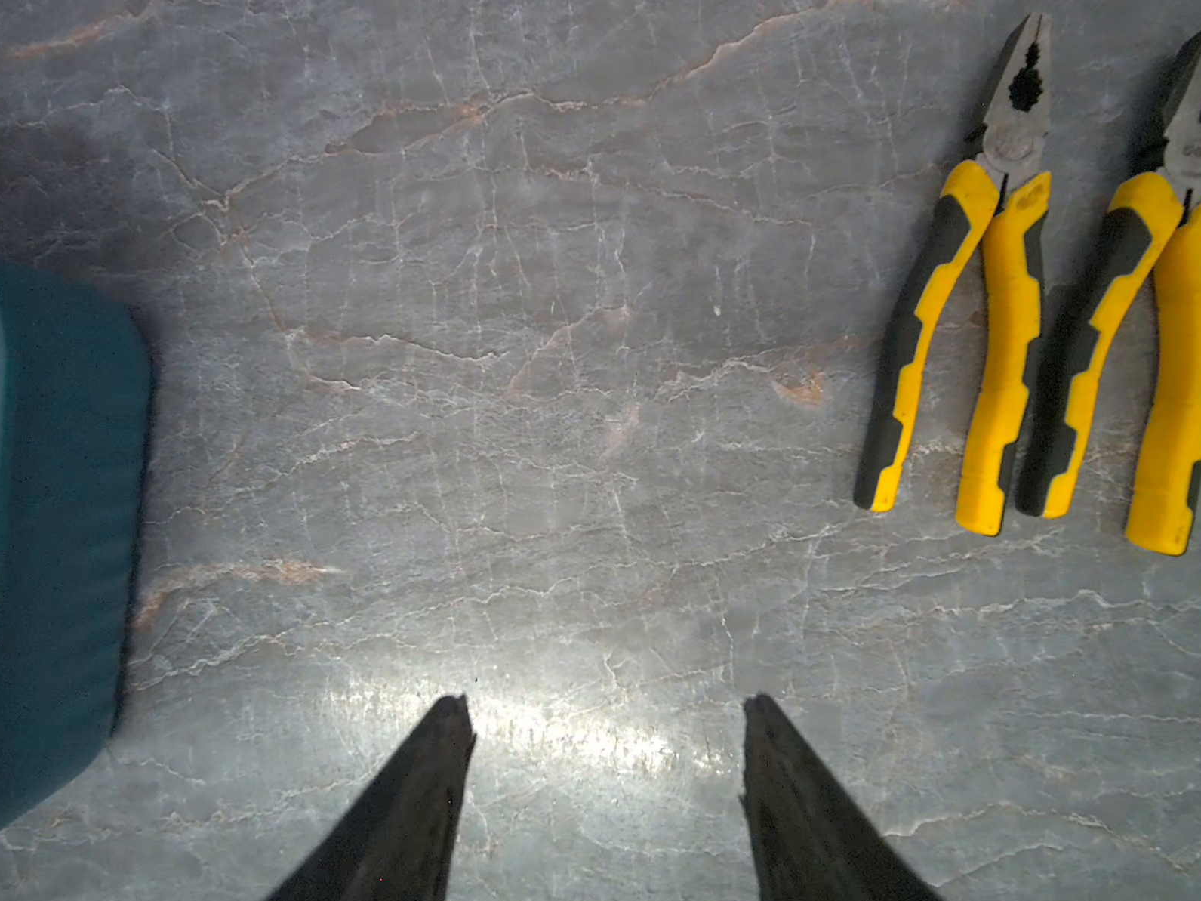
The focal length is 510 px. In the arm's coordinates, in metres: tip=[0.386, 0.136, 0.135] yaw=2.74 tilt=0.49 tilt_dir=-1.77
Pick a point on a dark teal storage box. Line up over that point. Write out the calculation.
Dark teal storage box: pixel (63, 347)
Going straight down, the gripper lands at: (632, 570)
Error right in the image ≈ -0.217 m
Error up in the image ≈ 0.084 m
Image right, in the arm's axes = (cos(yaw), sin(yaw)) = (cos(2.74), sin(2.74)) = (-0.920, 0.391)
Image up, in the arm's axes = (-sin(yaw), cos(yaw)) = (-0.391, -0.920)
Move = error right × image right + error up × image up = -0.217 × (-0.920, 0.391) + 0.084 × (-0.391, -0.920) = (0.167, -0.162) m
Goal = tip + move = (0.386, 0.136) + (0.167, -0.162) = (0.553, -0.026) m
Length of the move = √(0.167² + (-0.162)²) = 0.233 m
Already lined up (within 0.02 m)? 0.233 ≥ 0.02, so no
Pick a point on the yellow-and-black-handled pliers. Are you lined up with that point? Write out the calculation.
Yellow-and-black-handled pliers: pixel (1171, 212)
Going straight down, the gripper lands at: (632, 570)
Error right in the image ≈ 0.191 m
Error up in the image ≈ 0.128 m
Image right, in the arm's axes = (cos(yaw), sin(yaw)) = (cos(2.74), sin(2.74)) = (-0.920, 0.391)
Image up, in the arm's axes = (-sin(yaw), cos(yaw)) = (-0.391, -0.920)
Move = error right × image right + error up × image up = 0.191 × (-0.920, 0.391) + 0.128 × (-0.391, -0.920) = (-0.226, -0.043) m
Goal = tip + move = (0.386, 0.136) + (-0.226, -0.043) = (0.160, 0.093) m
Length of the move = √((-0.226)² + (-0.043)²) = 0.230 m
Lined up (within 0.02 m)? 0.230 ≥ 0.02, so no
